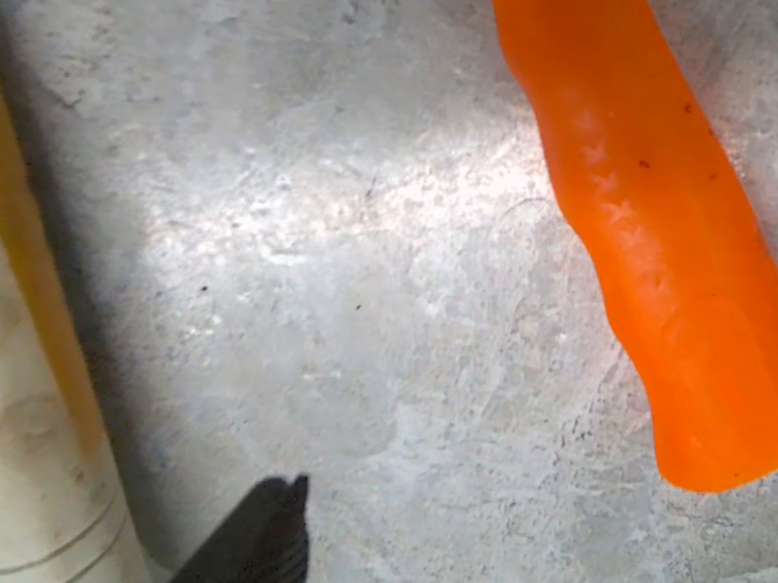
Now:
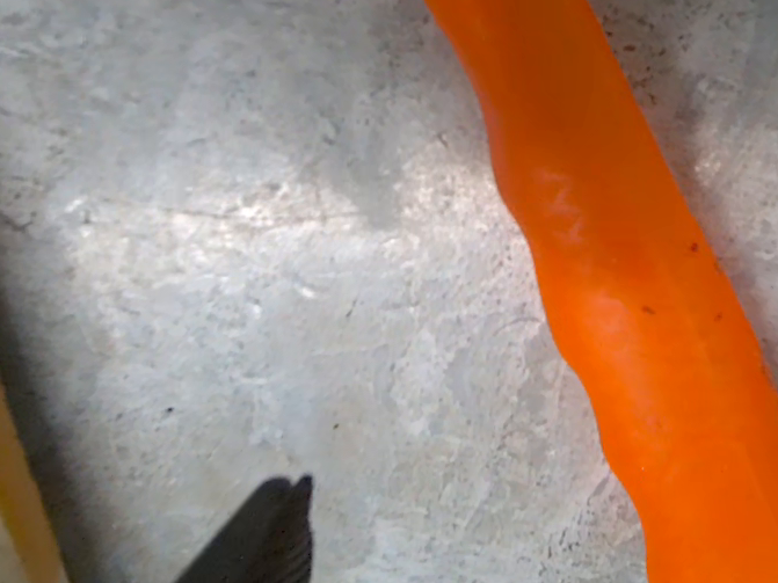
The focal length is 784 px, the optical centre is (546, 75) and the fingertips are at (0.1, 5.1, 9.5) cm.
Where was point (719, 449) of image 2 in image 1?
[720, 315]
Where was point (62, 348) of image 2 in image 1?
[106, 225]
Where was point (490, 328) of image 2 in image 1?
[501, 208]
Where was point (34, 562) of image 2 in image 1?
[80, 418]
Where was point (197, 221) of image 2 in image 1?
[229, 99]
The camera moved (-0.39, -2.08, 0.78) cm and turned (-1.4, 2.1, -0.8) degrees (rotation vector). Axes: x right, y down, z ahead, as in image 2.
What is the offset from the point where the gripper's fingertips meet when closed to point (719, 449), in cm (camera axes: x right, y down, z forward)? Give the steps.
In image 1: (720, 315)
Lens distortion: small
Without the rotation = (720, 315) rotated by (1.4, -2.1, 0.8) degrees = (686, 295)
Parallax in y = 295 - 449 = -154 px
Pixels from centre = 295 - 75 = 220 px
Depth = (focal length × move down - pixels from centre × move ahead) / parallax = (784 × (-2.08) - 220 × 0.78) / (-154) = (-1630.72 - 171.6) / (-154) = -1802.32 / (-154) = 11.7 cm
Right of the camera ≈ 2.6 cm
Down from the camera ≈ 5.2 cm
From the fingertips = (right, down, depth) - fingertips = (2.6, 5.2, 11.7) - (0.1, 5.1, 9.5) = (2.5, 0.1, 2.2) cm
Between the fingers? no
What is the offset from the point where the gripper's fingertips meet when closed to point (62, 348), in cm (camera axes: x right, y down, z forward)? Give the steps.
In image 1: (106, 225)
Lens distortion: small
Without the rotation = (106, 225) rotated by (1.4, -2.1, 0.8) degrees = (67, 202)
Parallax in y = 202 - 348 = -146 px
Pixels from centre = 202 - 75 = 127 px
Depth = (focal length × move down - pixels from centre × move ahead) / parallax = (784 × (-2.08) - 127 × 0.78) / (-146) = (-1630.72 - 99.06) / (-146) = -1729.78 / (-146) = 11.8 cm
Right of the camera ≈ -7.3 cm
Down from the camera ≈ 3.8 cm
From the fingertips = (right, down, depth) - fingertips = (-7.3, 3.8, 11.8) - (0.1, 5.1, 9.5) = (-7.4, -1.3, 2.3) cm
Between the fingers? no
